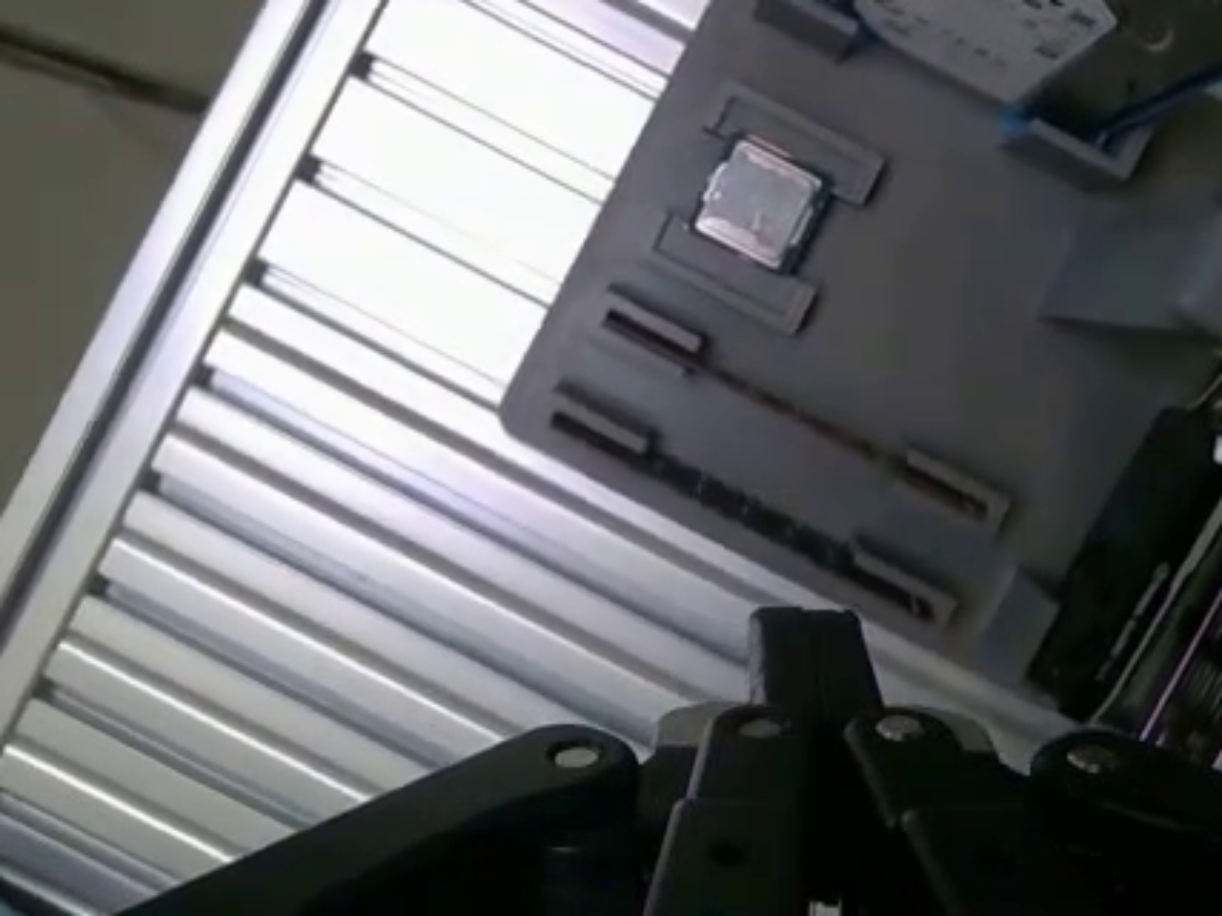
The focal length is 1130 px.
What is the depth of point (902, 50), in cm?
36.0
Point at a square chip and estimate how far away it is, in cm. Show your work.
Pixel: (759, 210)
Endpoints: (710, 178), (809, 228)
Size in the image = √((809 - 710)² + (228 - 178)²) = 111 px
Physical size ≈ 3.6 cm
Distance from the camera = focal length × physical size / size in the image = 1130 × 3.6 / 111 = 36.6 cm
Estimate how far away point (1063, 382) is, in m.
0.37
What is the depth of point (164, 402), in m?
0.38
